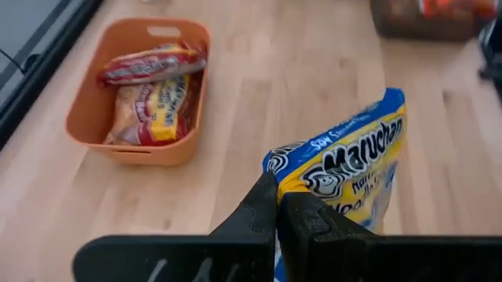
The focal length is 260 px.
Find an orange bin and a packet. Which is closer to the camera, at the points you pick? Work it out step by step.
Orange bin: pixel (129, 37), depth: about 36.4 cm
Packet: pixel (176, 59), depth: about 30.6 cm
Comparison: 30.6 < 36.4
Closer: packet
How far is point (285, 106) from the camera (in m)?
0.39
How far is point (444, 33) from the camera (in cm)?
45.6
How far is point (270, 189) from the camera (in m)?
0.09
